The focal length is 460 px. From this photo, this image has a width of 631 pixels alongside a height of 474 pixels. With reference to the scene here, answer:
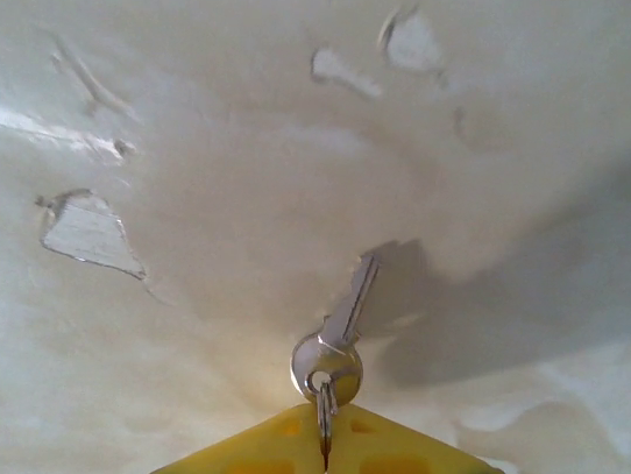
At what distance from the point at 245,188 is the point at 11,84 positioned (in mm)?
34

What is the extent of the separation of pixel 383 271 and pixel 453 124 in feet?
0.090

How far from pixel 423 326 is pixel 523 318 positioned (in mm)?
20

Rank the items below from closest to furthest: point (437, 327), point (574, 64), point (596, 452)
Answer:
point (574, 64) → point (437, 327) → point (596, 452)

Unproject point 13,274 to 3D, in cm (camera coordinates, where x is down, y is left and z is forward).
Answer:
(0.6, 5.1, 7.7)

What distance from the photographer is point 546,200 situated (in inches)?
2.98

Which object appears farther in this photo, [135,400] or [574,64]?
[135,400]

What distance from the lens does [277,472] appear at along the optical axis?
0.230 ft

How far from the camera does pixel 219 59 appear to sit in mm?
62

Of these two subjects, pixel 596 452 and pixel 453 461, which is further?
pixel 596 452

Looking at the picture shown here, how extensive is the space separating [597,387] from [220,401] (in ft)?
0.272

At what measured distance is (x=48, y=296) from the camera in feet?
0.259

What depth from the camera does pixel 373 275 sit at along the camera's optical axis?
3.19 inches

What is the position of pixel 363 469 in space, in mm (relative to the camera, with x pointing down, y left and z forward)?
(36, -7, 69)

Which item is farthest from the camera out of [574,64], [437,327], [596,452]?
[596,452]

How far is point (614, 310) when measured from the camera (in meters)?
0.089

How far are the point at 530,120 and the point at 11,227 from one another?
8.2cm

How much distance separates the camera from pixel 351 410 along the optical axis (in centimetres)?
8.5

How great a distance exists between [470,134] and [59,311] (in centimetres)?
7.6

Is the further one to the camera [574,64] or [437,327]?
[437,327]

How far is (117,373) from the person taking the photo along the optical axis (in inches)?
3.50

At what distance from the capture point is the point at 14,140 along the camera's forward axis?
66 millimetres

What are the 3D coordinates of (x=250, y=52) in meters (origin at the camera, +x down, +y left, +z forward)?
(-0.025, 0.009, 0.062)
